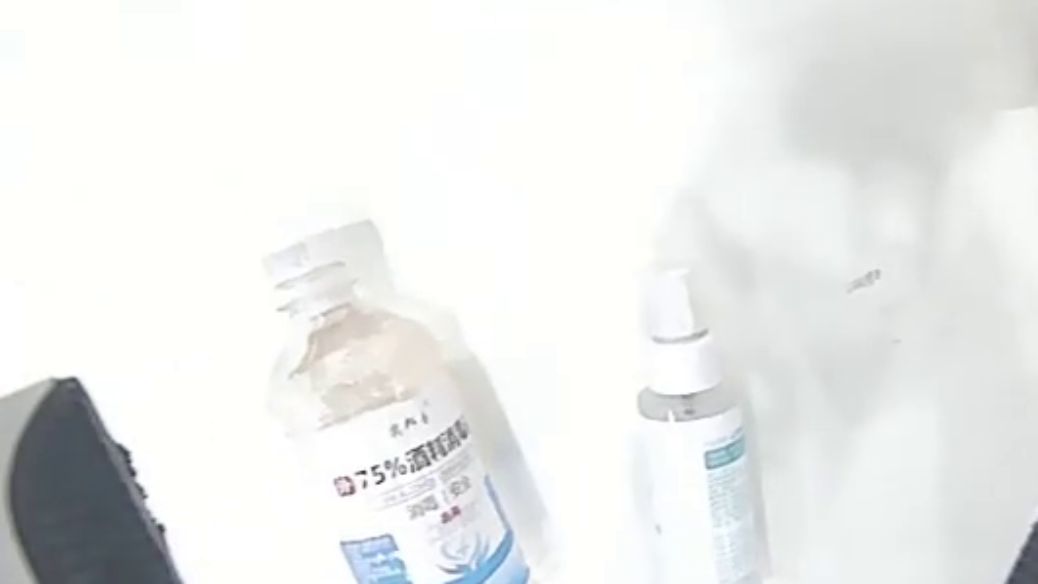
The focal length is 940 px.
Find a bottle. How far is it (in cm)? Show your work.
Location: (362, 393)
Opposite edges: (320, 493), (469, 425)
Size in pixels = √((469 - 320)² + (493 - 425)²) = 164 px
Physical size ≈ 5.9 cm
Depth = focal length × physical size / size in pixels = 940 × 5.9 / 164 = 33.8 cm
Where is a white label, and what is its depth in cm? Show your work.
Location: (432, 551)
Opposite edges: (345, 552), (495, 490)
Size in pixels = √((495 - 345)² + (552 - 490)²) = 162 px
Physical size ≈ 6.0 cm
Depth = focal length × physical size / size in pixels = 940 × 6.0 / 162 = 34.8 cm
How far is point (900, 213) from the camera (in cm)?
34.2
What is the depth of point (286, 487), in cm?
40.9
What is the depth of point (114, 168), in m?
0.368
